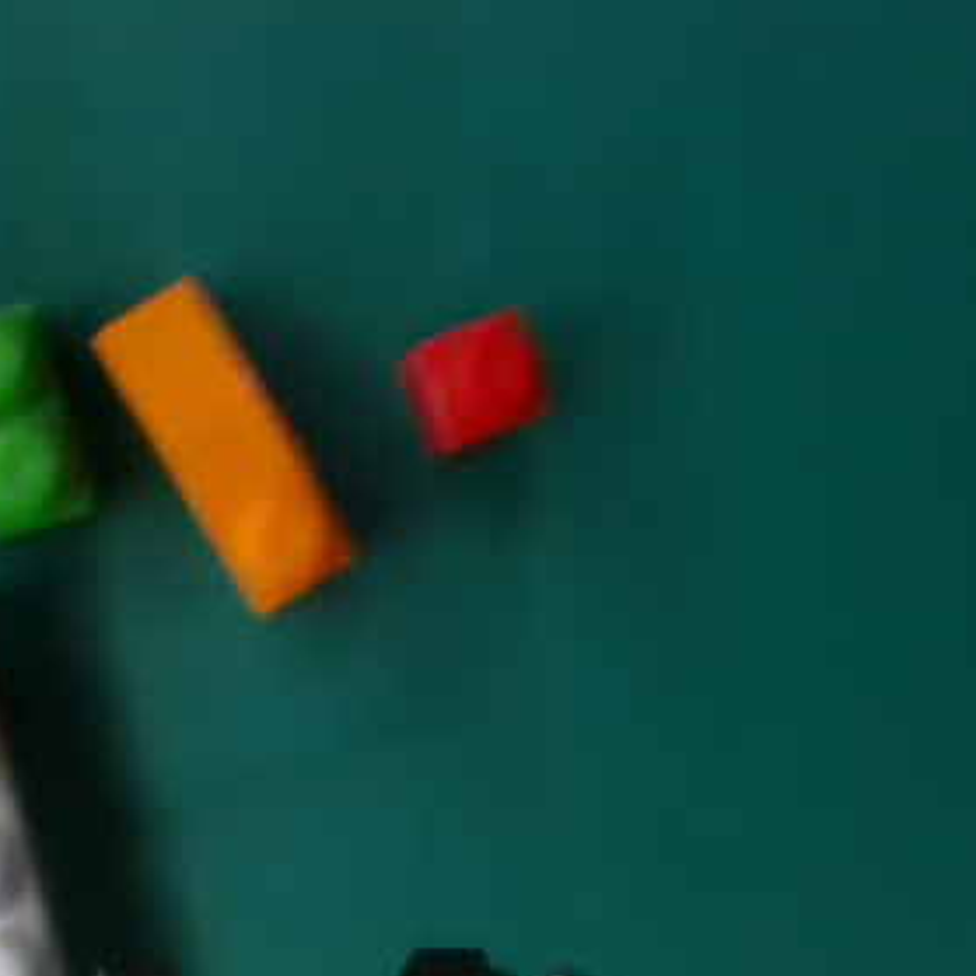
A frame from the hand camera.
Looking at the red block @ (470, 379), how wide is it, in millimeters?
About 40 mm
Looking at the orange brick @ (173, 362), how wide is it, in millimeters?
About 36 mm
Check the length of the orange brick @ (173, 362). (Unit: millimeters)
About 98 mm
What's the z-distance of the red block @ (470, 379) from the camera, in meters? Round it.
About 0.45 m
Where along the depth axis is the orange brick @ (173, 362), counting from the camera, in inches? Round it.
About 18 in
